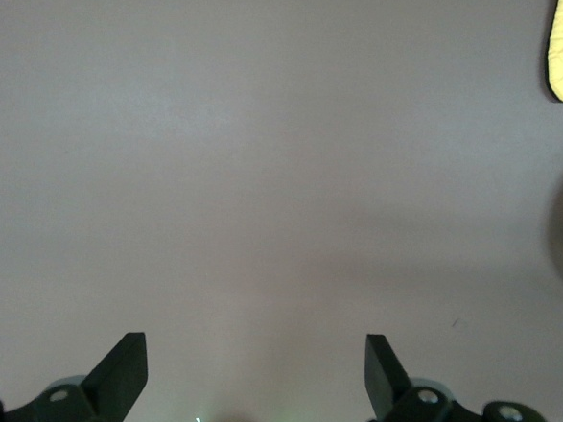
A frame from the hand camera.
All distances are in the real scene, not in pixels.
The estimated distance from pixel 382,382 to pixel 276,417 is 67.6 centimeters.
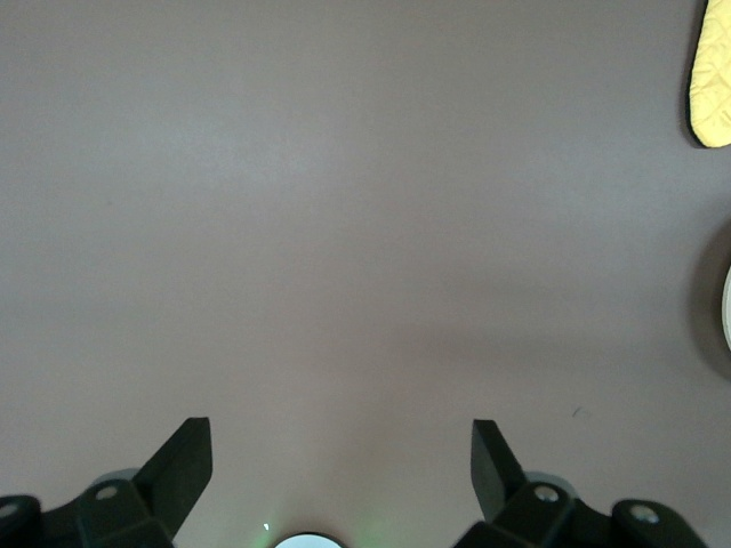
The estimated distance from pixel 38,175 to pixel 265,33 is 38.1 centimeters.
